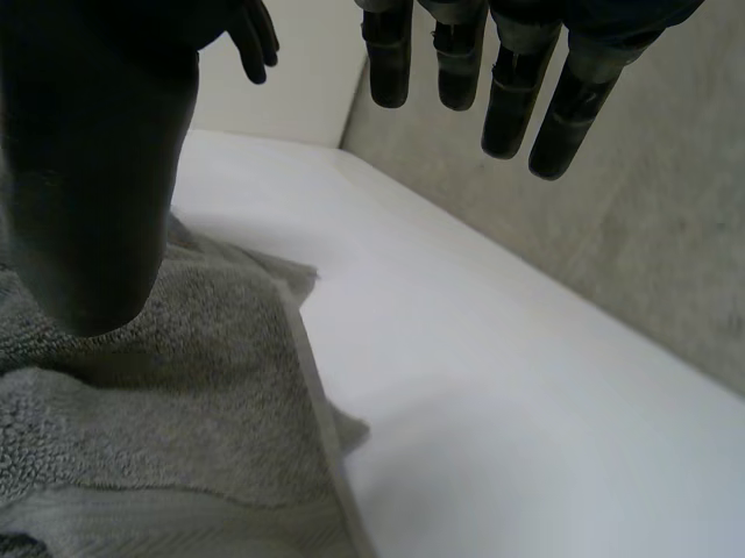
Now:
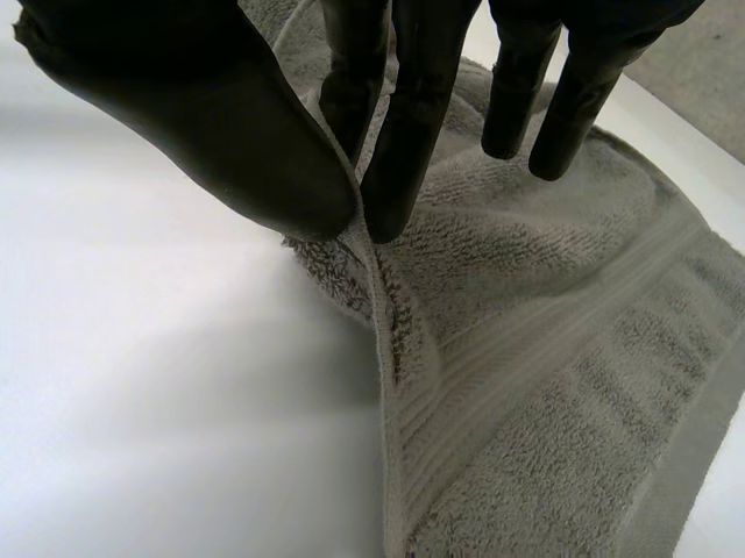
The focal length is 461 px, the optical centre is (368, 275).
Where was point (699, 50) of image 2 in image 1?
[473, 178]
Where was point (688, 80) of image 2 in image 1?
[472, 201]
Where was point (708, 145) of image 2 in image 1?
[499, 252]
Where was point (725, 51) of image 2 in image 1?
[490, 178]
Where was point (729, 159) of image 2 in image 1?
[517, 262]
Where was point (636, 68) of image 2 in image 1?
[432, 193]
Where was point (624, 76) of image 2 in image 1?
[425, 201]
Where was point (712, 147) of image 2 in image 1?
[503, 253]
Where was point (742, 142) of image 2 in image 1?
[522, 246]
